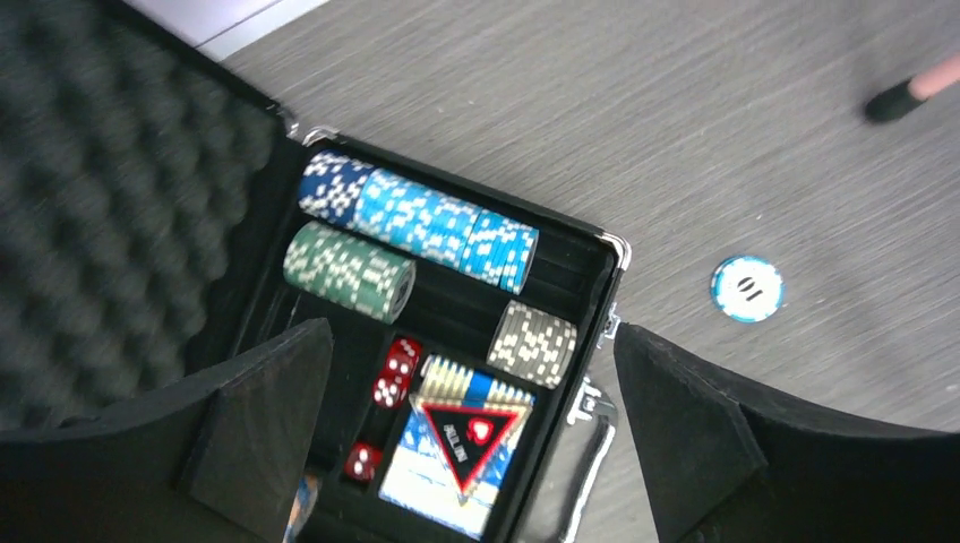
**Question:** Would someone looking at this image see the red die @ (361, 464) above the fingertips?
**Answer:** No.

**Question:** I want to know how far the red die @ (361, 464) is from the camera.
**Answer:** It's roughly 292 mm from the lens.

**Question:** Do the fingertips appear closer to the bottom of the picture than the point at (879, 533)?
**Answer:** No.

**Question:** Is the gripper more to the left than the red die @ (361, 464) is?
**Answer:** no

